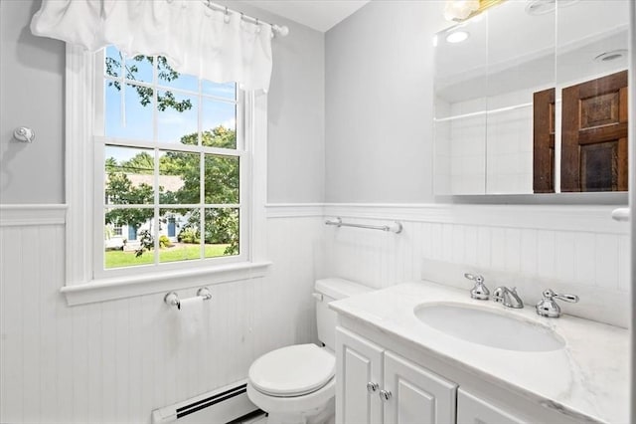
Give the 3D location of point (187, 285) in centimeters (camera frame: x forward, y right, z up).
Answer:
(168, -70, -39)

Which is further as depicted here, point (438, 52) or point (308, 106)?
point (308, 106)

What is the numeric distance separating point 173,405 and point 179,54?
5.81 ft

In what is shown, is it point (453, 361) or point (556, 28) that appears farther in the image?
point (556, 28)

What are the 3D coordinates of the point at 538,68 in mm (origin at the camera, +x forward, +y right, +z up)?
(1146, 800, 522)

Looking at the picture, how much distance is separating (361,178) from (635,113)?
1.51 meters

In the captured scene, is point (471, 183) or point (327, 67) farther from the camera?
point (327, 67)

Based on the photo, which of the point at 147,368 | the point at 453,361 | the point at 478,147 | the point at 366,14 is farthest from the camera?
the point at 366,14

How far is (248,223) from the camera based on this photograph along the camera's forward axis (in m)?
1.93

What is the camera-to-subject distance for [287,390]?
138 cm

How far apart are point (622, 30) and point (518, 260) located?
2.63 ft

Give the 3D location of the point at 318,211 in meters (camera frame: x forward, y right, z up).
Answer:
(2.21, 0.00, 0.00)

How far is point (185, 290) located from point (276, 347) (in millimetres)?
712

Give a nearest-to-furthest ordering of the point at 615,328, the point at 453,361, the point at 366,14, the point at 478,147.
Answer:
the point at 453,361 → the point at 615,328 → the point at 478,147 → the point at 366,14

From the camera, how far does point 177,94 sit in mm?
1726

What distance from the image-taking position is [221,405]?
174 cm

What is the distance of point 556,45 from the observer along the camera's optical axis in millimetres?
1092

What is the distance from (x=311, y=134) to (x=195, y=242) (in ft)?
3.40

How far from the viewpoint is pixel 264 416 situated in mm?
1859

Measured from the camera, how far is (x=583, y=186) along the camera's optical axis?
1041mm

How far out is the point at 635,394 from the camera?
44 centimetres

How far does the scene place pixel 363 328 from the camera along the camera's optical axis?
1.10 meters

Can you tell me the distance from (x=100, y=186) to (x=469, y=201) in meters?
1.69
